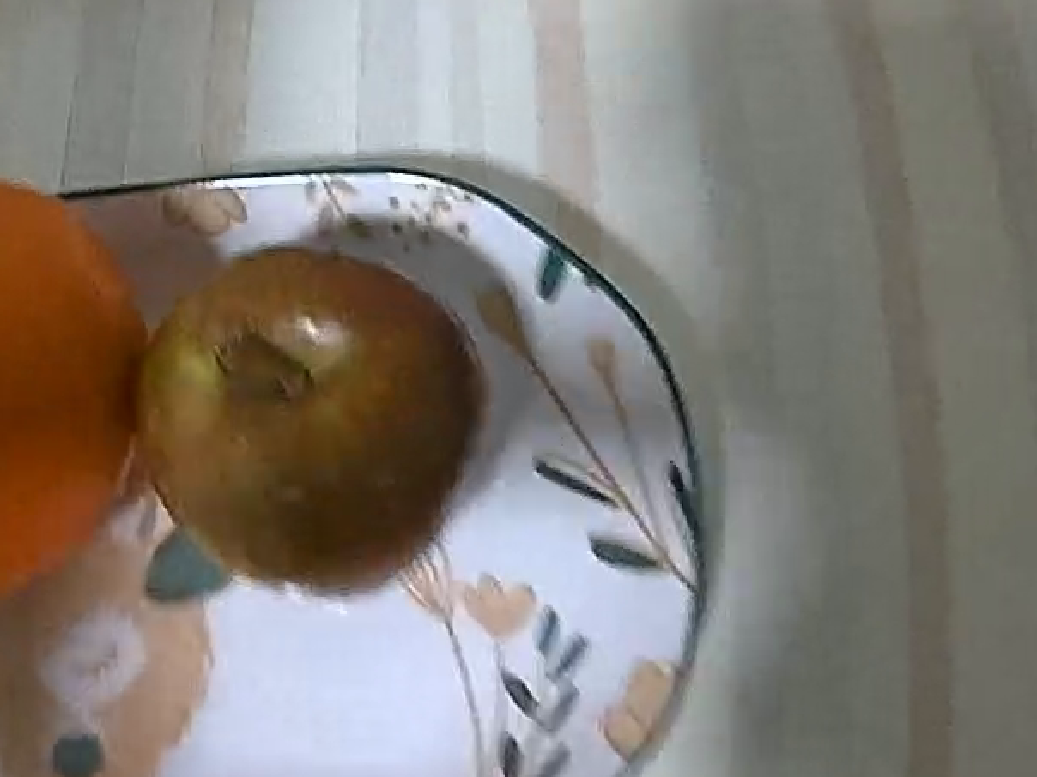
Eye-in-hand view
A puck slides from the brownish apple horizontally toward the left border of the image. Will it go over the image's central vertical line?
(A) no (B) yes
A
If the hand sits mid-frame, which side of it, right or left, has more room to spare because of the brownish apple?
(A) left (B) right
B
